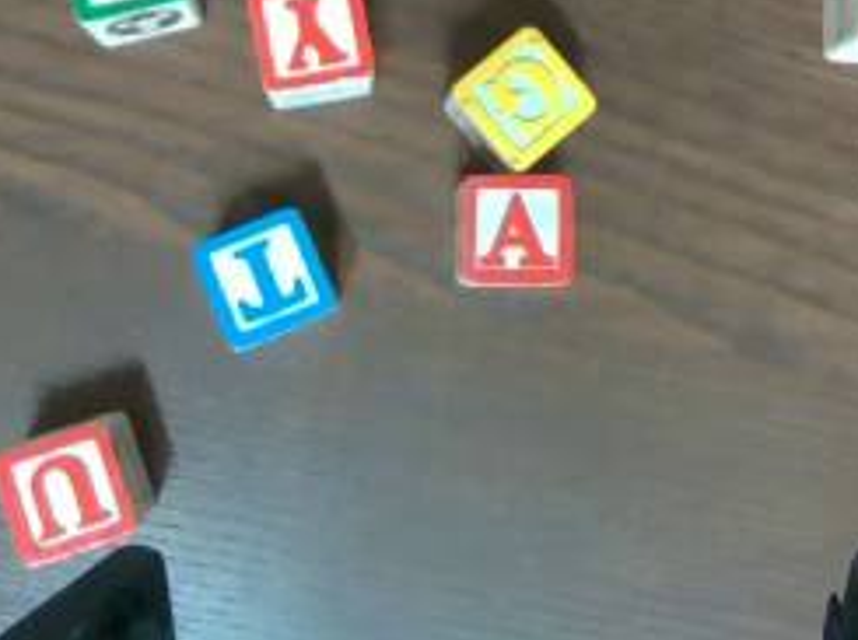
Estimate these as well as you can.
Query: I need the width of the blue block @ (264,278). Use a full sentence.
Result: In reality, the blue block @ (264,278) is 1 inch wide.
Query: i wonder if the yellow block @ (523,103) is wider than 2 inches
Result: No.
Query: What distance is the blue block @ (264,278) from the camera at? Use a full sentence.
Result: The estimated depth of the blue block @ (264,278) from the camera is 12 inches.
